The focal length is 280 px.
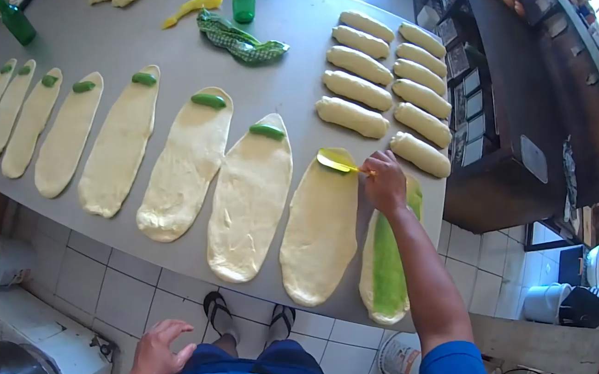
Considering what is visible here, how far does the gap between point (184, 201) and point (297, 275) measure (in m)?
0.256

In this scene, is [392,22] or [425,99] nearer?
[425,99]

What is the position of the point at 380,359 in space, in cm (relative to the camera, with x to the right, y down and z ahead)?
(47.5, 92.5, 130.5)

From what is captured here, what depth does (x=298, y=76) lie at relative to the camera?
2.133 feet

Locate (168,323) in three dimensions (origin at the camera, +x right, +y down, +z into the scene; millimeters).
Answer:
(-223, 236, 411)

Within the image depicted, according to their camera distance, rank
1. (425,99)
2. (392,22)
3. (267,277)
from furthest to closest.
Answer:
(392,22) > (425,99) > (267,277)

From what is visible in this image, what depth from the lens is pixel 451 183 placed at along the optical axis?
130.5cm

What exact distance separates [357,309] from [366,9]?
85.3 cm

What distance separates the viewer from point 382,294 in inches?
20.91

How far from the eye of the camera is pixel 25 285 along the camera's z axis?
3.500 feet

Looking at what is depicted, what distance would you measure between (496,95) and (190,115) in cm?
121.2

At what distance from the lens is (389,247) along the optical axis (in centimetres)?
56.2

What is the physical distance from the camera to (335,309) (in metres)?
0.520

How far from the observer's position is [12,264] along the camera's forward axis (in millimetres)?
1036

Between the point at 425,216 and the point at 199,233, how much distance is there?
1.600ft

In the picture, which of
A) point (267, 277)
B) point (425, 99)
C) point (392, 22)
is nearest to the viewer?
point (267, 277)

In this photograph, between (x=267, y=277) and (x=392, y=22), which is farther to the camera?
(x=392, y=22)

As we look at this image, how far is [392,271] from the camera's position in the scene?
0.556 m

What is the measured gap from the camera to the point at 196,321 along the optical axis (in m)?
1.217

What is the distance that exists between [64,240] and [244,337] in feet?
3.959

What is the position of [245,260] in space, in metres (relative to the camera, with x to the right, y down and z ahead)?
(-0.098, 0.134, 0.498)

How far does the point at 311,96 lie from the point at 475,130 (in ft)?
3.358
